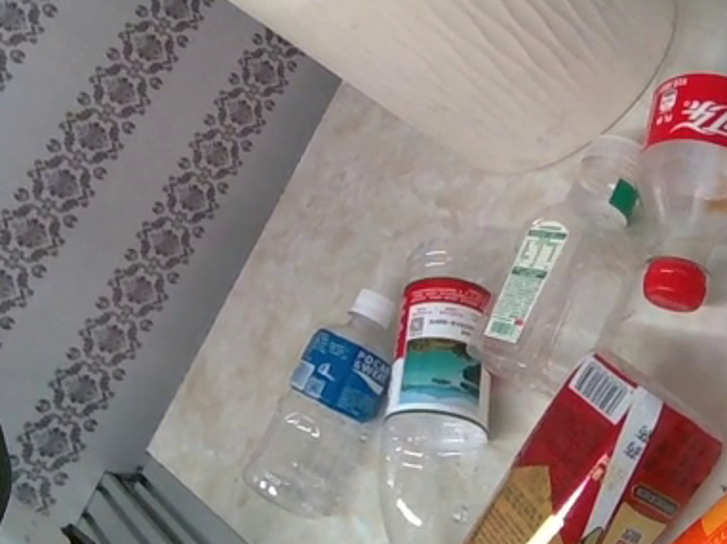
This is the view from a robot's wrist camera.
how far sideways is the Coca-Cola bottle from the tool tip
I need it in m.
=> Right by 0.180 meters.
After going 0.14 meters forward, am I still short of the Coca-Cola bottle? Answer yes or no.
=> Yes.
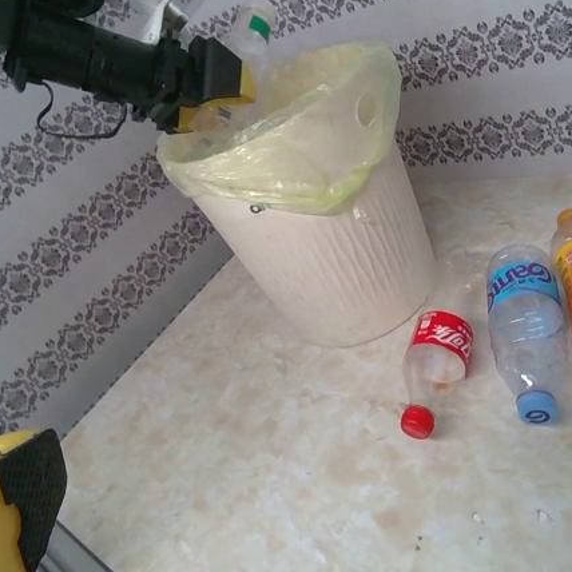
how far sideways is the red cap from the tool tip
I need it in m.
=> Right by 0.092 meters.
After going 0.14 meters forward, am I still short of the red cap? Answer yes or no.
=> Yes.
